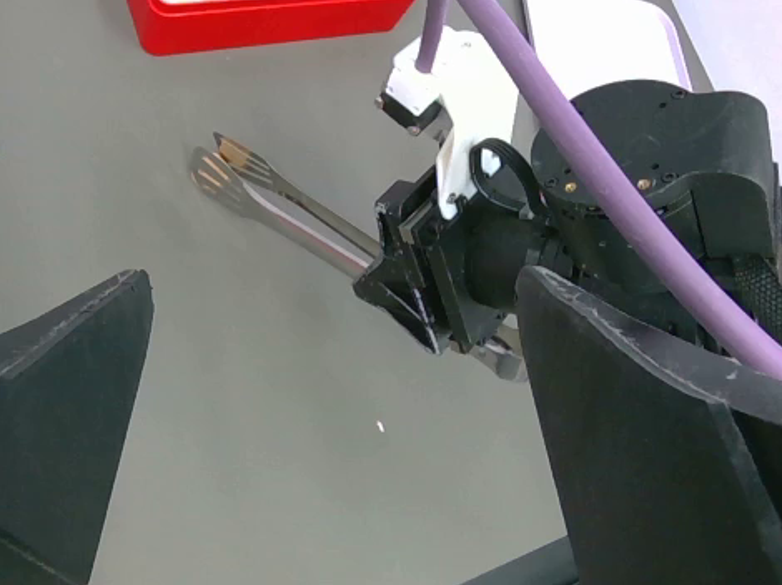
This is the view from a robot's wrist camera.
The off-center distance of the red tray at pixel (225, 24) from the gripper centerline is 8.5 cm left.
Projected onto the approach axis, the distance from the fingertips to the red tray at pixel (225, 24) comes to 35.1 cm.
